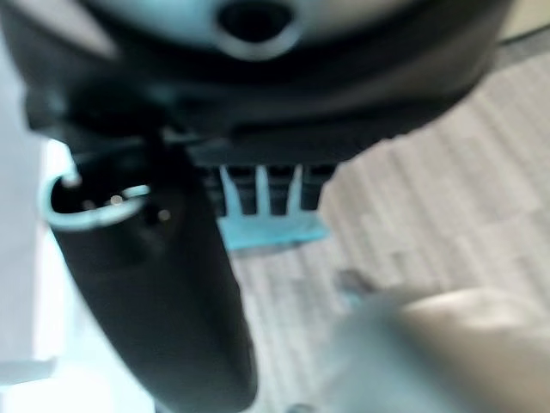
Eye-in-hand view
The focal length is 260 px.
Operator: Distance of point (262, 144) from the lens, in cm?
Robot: 6.6 centimetres.
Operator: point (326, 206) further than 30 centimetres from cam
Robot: Yes.
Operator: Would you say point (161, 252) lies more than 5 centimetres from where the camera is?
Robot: Yes.
